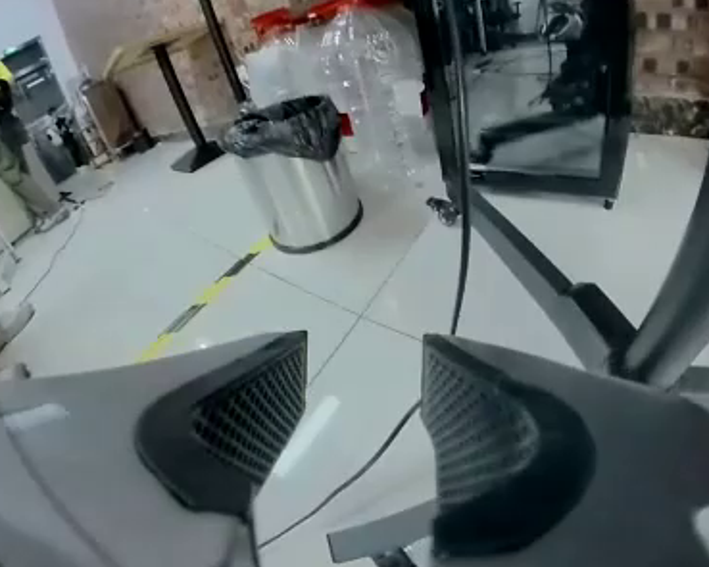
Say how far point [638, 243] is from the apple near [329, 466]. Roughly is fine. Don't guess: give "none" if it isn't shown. none
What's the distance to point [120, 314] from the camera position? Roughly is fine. around 650 mm
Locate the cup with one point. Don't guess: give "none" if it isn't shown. none
